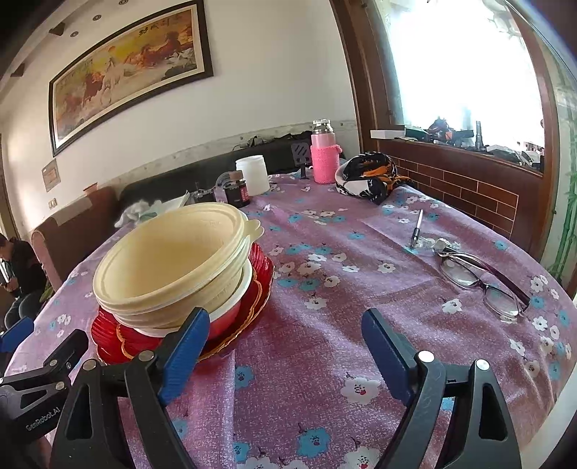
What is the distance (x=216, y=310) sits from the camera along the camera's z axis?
142 mm

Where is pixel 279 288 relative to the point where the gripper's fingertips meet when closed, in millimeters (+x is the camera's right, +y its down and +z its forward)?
(-8, 8, 122)

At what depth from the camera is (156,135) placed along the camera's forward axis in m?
1.489

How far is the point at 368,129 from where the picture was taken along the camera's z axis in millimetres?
1510

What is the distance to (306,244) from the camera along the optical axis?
0.325 metres

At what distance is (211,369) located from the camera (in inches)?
6.11

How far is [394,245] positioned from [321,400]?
0.233 metres

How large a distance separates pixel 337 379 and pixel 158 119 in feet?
6.856

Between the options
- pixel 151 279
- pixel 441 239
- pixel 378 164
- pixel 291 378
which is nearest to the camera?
pixel 291 378

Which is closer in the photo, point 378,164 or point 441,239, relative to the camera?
point 441,239

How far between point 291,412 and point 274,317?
100mm

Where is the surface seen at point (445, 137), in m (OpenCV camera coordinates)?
(0.804, -0.558, 0.790)

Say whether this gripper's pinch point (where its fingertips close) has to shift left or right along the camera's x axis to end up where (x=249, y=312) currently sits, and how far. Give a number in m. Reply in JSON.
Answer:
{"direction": "left", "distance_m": 0.031}

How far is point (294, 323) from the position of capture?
0.648 ft

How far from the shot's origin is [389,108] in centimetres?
124.3

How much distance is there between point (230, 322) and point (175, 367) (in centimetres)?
10.0

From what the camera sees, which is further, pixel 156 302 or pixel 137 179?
pixel 137 179

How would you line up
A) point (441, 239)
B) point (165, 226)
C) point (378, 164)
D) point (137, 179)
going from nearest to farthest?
1. point (165, 226)
2. point (441, 239)
3. point (378, 164)
4. point (137, 179)

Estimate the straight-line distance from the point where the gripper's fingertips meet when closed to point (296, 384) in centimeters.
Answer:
6.5

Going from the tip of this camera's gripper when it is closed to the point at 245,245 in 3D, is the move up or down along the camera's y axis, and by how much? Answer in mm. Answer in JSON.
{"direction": "up", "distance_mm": 39}

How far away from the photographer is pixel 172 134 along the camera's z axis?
1.524m

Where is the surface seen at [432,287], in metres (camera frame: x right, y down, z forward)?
(0.160, 0.041, 0.199)

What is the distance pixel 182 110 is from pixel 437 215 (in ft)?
6.361

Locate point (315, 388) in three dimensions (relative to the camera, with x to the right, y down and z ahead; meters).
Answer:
(0.022, 0.100, 0.135)

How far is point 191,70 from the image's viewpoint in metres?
1.272

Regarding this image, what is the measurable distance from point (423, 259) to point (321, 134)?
46.0cm

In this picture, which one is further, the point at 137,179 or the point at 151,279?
the point at 137,179
